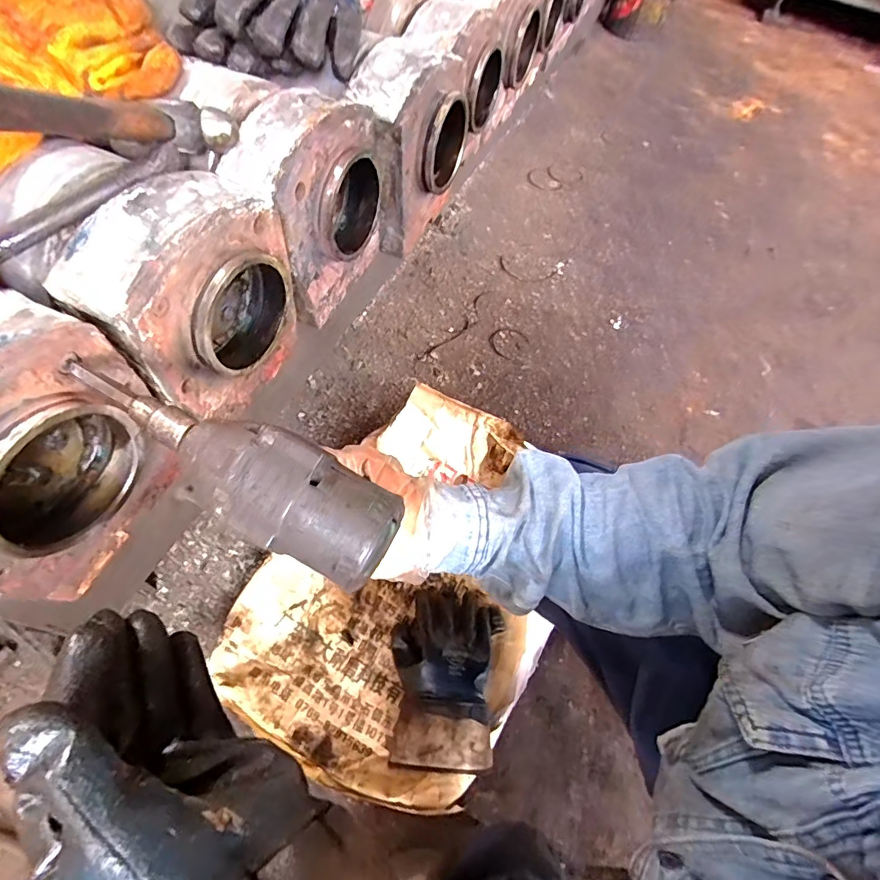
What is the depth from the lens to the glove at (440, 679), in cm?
68.4
